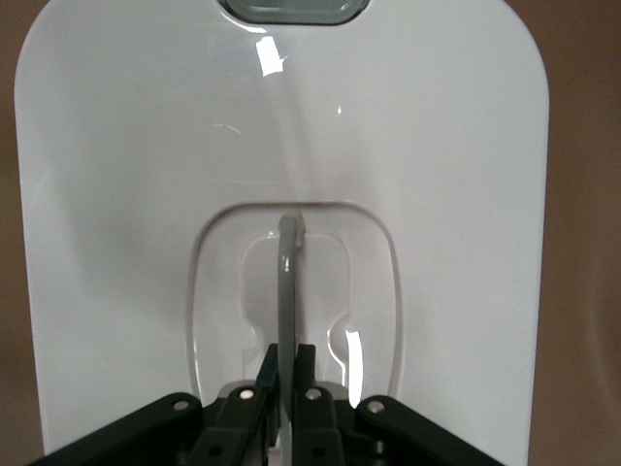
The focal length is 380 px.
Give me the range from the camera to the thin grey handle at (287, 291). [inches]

It's roughly 6.1 in from the lens.

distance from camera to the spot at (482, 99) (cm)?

About 16.1 cm.

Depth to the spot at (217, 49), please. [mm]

Close to 153 mm.

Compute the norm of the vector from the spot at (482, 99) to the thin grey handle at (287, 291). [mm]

They're about 117 mm apart.

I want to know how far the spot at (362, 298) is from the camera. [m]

Somewhere near 0.170 m.

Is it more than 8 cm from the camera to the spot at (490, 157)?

Yes

